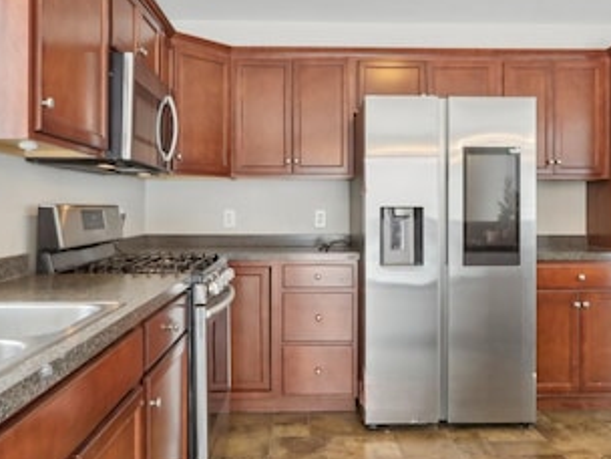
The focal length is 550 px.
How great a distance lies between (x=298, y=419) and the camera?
10.3ft

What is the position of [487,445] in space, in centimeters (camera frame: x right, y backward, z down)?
(91, -280, 108)

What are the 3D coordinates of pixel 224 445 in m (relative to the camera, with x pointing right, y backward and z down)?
(-0.39, -2.71, 1.03)

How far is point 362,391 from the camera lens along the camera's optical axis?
3114 mm

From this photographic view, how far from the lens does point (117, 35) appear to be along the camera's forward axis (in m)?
2.09

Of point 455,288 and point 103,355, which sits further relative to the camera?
point 455,288

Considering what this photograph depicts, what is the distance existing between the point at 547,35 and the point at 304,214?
2.09 m

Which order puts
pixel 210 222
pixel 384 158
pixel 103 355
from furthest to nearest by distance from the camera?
1. pixel 210 222
2. pixel 384 158
3. pixel 103 355

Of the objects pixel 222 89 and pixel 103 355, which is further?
pixel 222 89

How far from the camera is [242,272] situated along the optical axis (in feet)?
10.4

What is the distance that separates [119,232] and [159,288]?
112 cm

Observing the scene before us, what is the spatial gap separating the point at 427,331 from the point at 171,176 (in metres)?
1.84

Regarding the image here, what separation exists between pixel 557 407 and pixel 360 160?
1.85 meters

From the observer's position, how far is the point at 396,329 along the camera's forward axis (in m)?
3.03

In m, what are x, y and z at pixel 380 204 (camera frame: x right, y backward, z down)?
(0.41, -2.97, -0.14)

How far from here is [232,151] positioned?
11.5 ft

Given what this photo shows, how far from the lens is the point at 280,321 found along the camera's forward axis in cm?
318

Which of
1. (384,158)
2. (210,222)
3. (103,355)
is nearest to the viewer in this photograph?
(103,355)

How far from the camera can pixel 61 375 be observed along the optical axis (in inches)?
39.2

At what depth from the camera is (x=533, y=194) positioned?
2.99 metres

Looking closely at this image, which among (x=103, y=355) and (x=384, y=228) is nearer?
(x=103, y=355)

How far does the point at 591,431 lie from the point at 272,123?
2516 mm

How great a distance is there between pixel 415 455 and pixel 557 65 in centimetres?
253
